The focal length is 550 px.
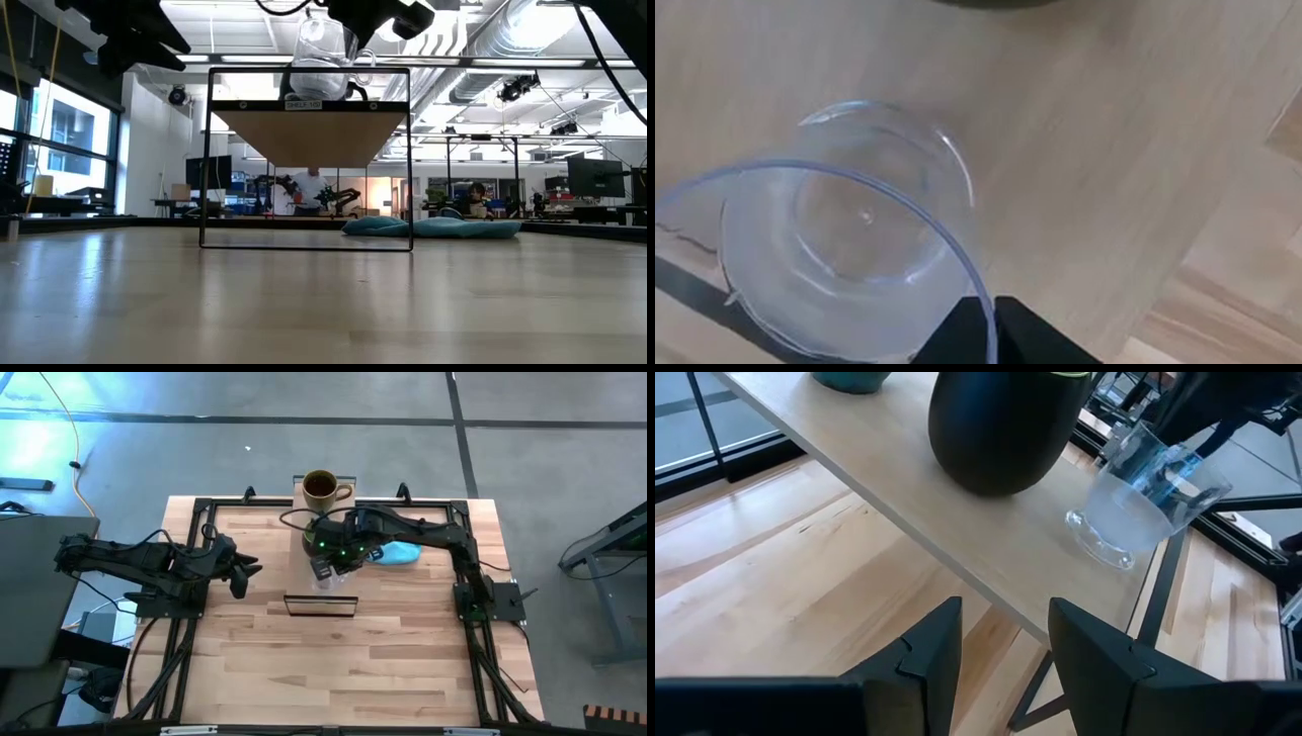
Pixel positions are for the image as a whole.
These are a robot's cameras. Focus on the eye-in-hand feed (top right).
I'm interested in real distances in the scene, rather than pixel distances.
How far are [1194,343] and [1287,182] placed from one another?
0.350ft

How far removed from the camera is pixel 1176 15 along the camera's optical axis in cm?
16.4

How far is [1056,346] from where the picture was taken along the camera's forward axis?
81 mm

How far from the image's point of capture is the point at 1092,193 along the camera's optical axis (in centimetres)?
17.5

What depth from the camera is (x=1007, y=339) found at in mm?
85

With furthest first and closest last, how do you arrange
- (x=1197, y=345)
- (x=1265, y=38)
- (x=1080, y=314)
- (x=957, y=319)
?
(x=1197, y=345)
(x=1080, y=314)
(x=1265, y=38)
(x=957, y=319)

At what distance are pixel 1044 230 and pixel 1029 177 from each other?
18 mm

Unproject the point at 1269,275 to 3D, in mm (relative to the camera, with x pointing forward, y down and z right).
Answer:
(318, 54, 166)

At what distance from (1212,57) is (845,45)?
0.112m

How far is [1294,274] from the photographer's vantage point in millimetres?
316

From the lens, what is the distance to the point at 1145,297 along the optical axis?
7.03 inches

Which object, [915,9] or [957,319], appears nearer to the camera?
[957,319]

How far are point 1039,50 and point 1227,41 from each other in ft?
0.174

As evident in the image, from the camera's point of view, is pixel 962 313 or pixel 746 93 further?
pixel 746 93

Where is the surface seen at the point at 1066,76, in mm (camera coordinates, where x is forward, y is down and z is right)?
(171, -32, 26)

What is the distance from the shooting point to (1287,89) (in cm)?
16.4

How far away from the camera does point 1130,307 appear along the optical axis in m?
0.180
